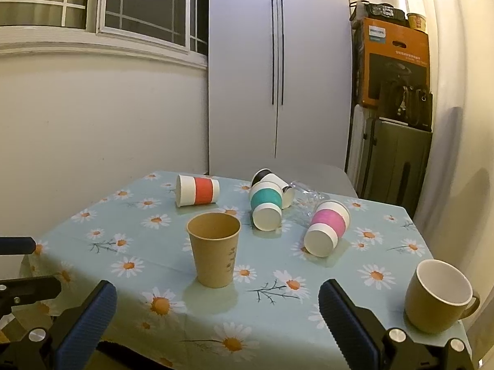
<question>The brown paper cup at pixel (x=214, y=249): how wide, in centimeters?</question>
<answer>Around 5.5 centimeters across.</answer>
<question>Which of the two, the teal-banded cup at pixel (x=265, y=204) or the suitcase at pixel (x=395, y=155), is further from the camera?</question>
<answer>The suitcase is the more distant one.</answer>
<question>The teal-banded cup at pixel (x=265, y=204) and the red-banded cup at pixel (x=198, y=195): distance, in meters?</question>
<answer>The distance is about 0.162 meters.</answer>
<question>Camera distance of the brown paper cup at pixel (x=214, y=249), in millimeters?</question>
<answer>Roughly 298 millimeters from the viewpoint.</answer>
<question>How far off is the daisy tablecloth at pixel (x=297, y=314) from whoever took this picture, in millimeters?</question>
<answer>It's 284 millimeters away.</answer>
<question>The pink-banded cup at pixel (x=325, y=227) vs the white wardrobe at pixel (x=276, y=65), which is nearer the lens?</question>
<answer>The pink-banded cup is closer to the camera.</answer>
